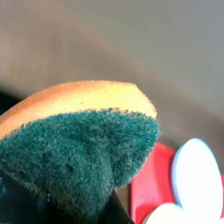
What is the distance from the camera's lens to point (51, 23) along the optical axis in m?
0.349

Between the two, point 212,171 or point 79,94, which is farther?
point 212,171

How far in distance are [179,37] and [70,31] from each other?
238 mm

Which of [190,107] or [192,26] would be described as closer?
[192,26]

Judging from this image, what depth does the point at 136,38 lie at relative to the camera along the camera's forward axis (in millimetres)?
458

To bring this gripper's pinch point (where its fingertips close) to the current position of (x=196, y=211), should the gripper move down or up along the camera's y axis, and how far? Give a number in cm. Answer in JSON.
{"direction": "down", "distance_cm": 17.8}

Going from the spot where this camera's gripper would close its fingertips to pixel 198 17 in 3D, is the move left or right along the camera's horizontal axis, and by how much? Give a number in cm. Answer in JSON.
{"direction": "right", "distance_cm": 18.0}

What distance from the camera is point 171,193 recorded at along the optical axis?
0.414 metres

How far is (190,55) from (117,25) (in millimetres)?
199

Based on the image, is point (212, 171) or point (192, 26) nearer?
point (192, 26)

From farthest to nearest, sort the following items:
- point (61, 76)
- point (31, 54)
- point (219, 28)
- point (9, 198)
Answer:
1. point (219, 28)
2. point (61, 76)
3. point (31, 54)
4. point (9, 198)

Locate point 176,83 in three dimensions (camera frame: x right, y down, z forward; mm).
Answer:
(182, -83, 603)

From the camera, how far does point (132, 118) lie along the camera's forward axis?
0.063m

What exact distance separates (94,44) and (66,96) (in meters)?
0.376

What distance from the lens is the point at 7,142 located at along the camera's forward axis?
63mm

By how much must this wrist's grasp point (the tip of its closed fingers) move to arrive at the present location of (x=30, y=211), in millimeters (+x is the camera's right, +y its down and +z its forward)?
(-81, 79, 125)

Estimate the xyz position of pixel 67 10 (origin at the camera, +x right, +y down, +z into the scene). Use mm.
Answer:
(-88, -200, 392)

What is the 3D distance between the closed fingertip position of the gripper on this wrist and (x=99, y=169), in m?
0.033

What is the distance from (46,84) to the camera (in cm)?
29.7

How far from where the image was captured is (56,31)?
0.351 metres

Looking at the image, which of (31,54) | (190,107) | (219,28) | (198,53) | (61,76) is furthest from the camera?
(190,107)

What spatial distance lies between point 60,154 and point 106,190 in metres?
0.020

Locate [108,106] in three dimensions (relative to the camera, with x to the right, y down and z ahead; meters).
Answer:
(-0.001, -0.002, 0.063)

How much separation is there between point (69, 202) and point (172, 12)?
0.425 metres

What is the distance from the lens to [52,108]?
6.2cm

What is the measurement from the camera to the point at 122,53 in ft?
1.565

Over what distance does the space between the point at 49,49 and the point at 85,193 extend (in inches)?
12.06
